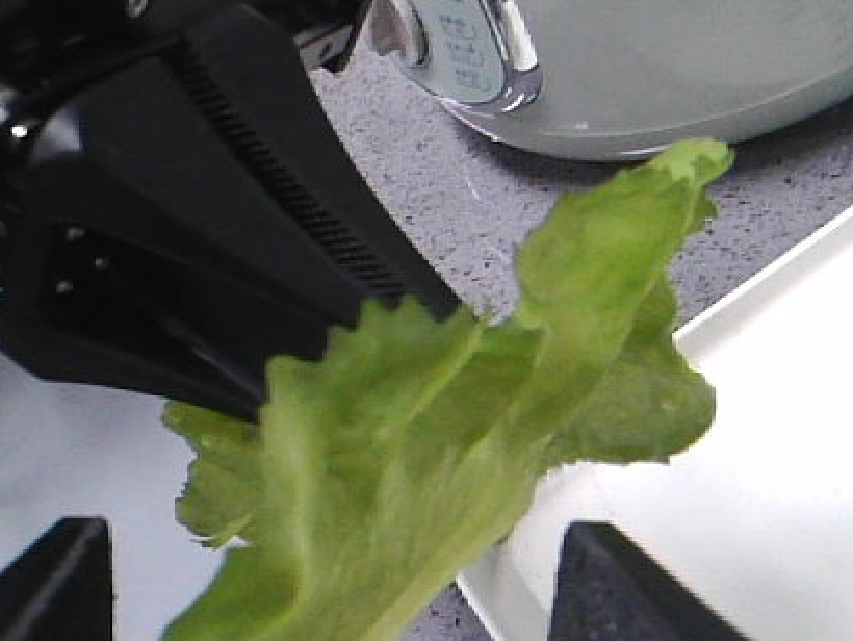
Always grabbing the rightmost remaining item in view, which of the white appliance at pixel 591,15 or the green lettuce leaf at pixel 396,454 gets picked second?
the green lettuce leaf
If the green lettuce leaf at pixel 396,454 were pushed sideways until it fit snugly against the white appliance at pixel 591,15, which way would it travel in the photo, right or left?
right
